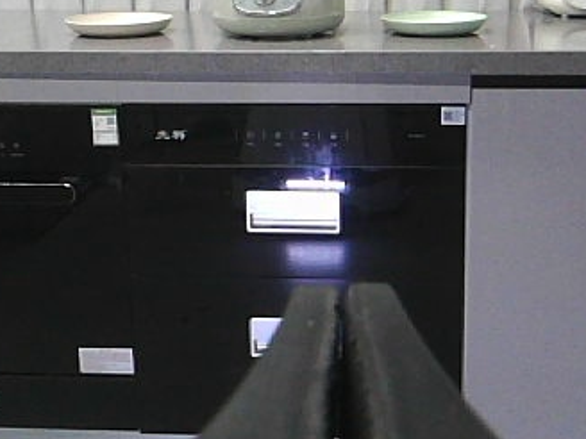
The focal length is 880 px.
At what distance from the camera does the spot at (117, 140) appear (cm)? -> about 150.8 cm
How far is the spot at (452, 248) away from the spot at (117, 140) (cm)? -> about 59.4 cm
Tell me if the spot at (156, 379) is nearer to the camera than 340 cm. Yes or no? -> yes
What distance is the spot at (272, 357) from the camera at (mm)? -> about 96 mm
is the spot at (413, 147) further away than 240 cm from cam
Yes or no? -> no
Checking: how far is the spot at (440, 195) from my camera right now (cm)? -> about 147.0 cm
